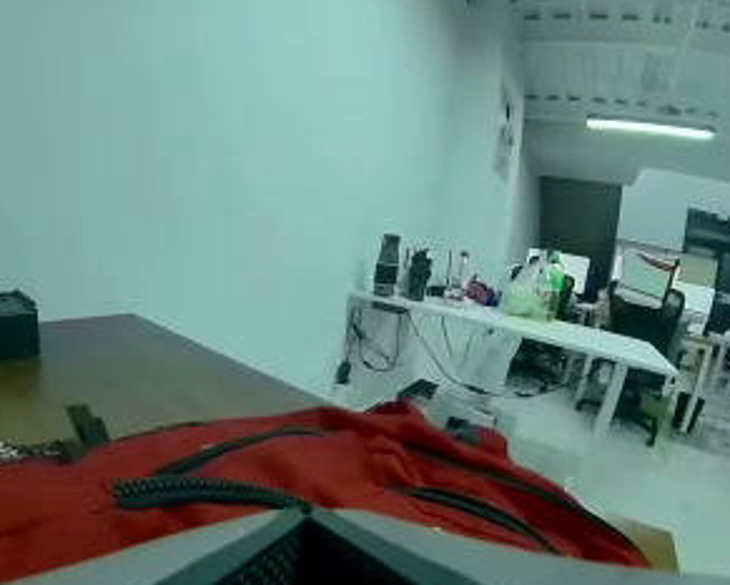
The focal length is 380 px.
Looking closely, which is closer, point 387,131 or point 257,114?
point 257,114

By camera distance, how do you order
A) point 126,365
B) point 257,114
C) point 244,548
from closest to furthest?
1. point 244,548
2. point 126,365
3. point 257,114

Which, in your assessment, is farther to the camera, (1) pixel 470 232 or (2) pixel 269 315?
(1) pixel 470 232

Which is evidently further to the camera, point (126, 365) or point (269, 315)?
point (269, 315)

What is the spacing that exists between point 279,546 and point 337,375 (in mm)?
1590

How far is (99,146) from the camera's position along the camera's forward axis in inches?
24.65

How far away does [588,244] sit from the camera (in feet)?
16.68

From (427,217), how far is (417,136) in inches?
18.40

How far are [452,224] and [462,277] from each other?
97.9 centimetres

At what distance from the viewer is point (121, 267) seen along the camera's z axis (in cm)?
71.4

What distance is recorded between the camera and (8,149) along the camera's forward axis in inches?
18.64

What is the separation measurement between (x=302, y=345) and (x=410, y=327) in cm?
53.3

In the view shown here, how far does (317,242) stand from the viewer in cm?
133.8

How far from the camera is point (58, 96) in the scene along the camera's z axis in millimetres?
534

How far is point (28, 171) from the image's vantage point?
51.3 centimetres

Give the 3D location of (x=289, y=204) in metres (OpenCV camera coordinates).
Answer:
(-0.233, -0.283, 1.177)

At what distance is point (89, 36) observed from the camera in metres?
0.56

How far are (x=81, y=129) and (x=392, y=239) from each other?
1.16m

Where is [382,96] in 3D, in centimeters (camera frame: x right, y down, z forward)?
(9.4, -83.7, 156.6)

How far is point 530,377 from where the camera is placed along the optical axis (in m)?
3.23

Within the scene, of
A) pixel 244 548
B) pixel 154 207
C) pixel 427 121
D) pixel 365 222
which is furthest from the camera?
pixel 427 121

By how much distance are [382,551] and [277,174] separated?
113.9 cm

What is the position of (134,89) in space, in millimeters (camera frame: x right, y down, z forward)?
(-467, -449, 667)
